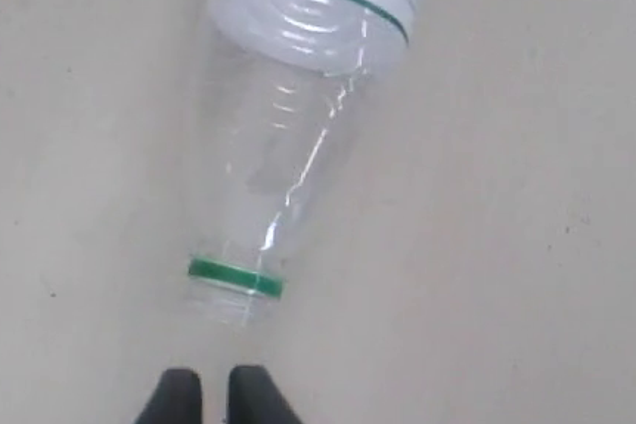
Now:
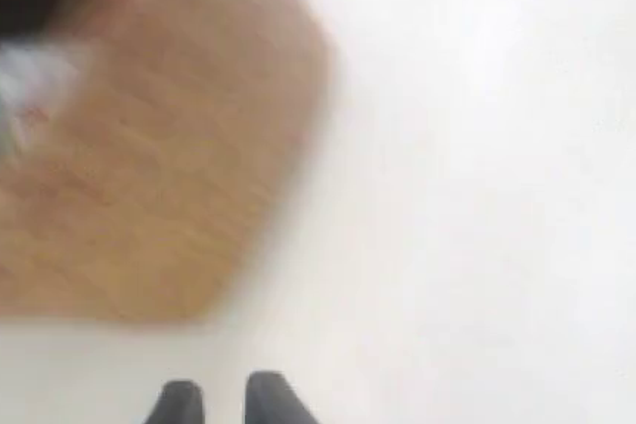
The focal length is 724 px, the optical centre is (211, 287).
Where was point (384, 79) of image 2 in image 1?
out of view
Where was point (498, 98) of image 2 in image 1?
out of view
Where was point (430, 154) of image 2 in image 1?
out of view
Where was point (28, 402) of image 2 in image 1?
out of view
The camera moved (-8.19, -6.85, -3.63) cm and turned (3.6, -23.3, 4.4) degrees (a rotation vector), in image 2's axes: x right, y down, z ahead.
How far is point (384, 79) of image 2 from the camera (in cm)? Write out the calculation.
In image 1: out of view, so can't triangulate
Estimated depth ≈ 35.8 cm
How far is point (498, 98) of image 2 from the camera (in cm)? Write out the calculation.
In image 1: out of view, so can't triangulate
Estimated depth ≈ 33.3 cm
